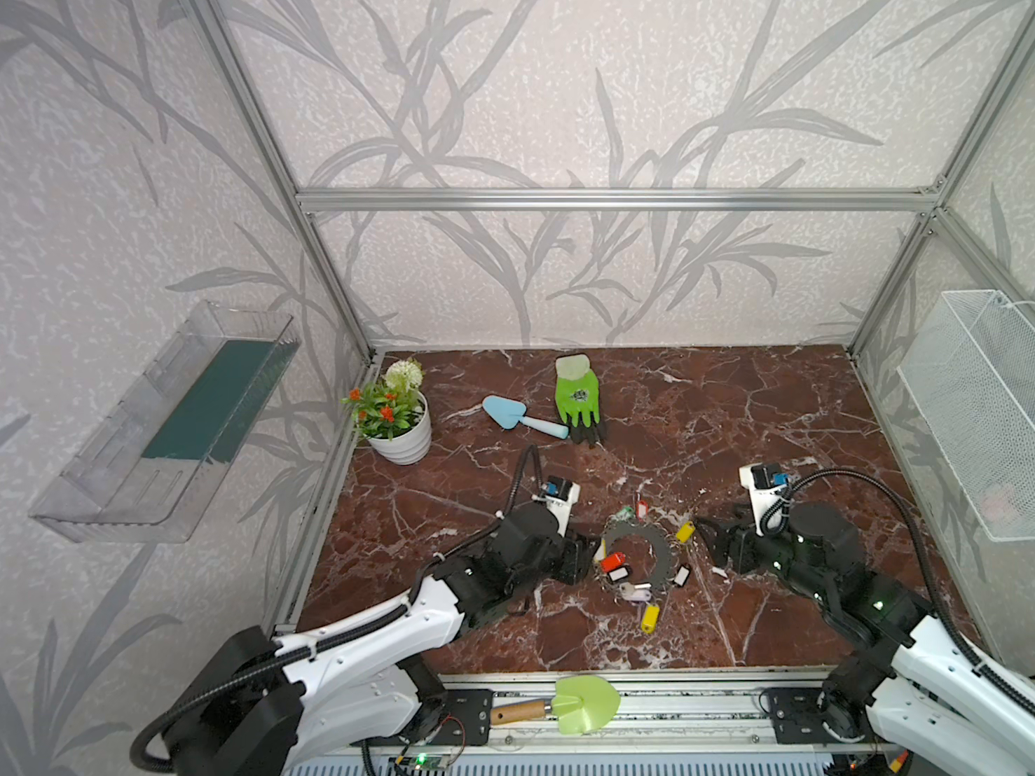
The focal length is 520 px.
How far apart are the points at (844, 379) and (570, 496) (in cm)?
76.8
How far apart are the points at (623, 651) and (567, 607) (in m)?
0.11
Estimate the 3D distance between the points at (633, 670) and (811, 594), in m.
0.32
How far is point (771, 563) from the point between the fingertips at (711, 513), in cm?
13.1
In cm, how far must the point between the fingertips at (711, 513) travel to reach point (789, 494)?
14.8
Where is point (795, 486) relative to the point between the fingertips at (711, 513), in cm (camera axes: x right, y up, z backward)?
8.1, 6.0, 11.5
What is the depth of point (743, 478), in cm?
69.7
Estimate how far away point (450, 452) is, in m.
1.05
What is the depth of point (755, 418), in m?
1.11
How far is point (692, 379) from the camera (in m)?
1.18
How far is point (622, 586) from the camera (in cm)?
86.9
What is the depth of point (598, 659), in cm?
80.5
